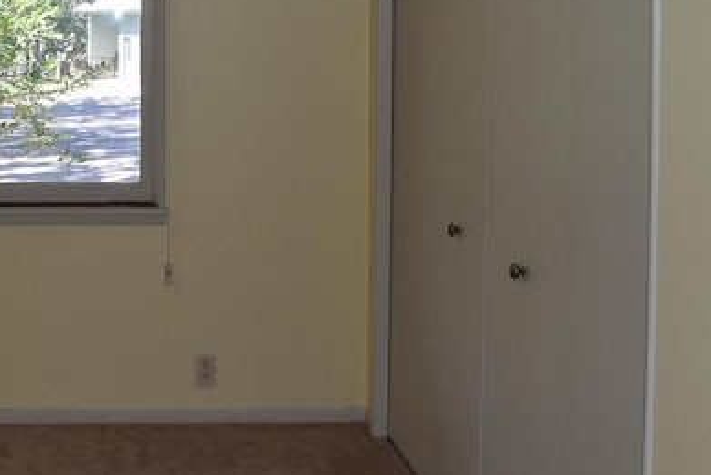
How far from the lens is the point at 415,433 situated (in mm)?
3552

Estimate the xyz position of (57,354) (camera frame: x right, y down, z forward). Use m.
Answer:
(-1.08, 0.42, 4.04)

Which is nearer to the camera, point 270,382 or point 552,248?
point 552,248

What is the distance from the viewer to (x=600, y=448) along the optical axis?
2193 millimetres

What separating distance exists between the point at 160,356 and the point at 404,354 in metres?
0.94

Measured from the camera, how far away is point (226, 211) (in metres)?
4.04

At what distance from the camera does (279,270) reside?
407cm

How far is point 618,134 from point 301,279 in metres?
2.13

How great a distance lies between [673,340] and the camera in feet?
6.25

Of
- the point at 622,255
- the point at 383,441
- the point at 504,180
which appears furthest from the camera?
the point at 383,441

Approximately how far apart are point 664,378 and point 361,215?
7.28 feet

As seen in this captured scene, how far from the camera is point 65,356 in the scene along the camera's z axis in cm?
404

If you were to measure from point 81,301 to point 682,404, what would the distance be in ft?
8.68

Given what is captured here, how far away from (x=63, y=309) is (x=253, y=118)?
38.3 inches

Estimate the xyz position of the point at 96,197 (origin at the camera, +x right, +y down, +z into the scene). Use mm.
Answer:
(-947, -147, 4063)

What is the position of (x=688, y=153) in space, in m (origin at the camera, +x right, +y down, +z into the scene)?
(0.55, -0.14, 1.85)

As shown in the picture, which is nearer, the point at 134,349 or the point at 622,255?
the point at 622,255

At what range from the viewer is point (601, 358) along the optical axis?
2.19m

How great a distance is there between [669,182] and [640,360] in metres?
0.34

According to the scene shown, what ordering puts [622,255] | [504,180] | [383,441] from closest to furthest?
1. [622,255]
2. [504,180]
3. [383,441]

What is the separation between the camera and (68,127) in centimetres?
405

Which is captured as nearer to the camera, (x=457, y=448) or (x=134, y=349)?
(x=457, y=448)

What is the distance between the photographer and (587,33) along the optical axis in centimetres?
222
